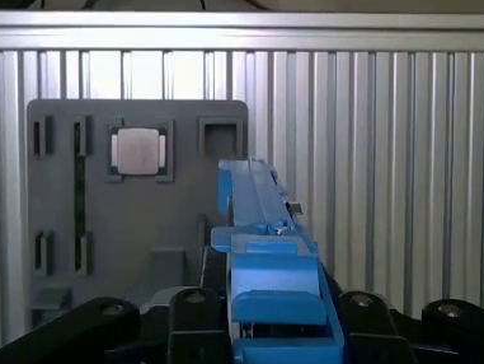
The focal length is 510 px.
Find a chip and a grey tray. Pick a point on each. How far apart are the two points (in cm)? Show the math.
Chip: pixel (140, 150), depth ≈ 46.0 cm
Grey tray: pixel (65, 215), depth ≈ 46.6 cm
Difference across the image ≈ 9.3 cm
Depth difference = 46.6 − 46.0 = 0.6 cm
Total distance = √(difference across the image² + depth difference²) = √(9.3² + 0.6²) = 9.3 cm
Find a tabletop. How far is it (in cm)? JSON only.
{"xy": [446, 177], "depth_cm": 50.5}
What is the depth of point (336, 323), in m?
0.106
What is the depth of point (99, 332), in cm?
10.2
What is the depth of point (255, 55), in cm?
49.1
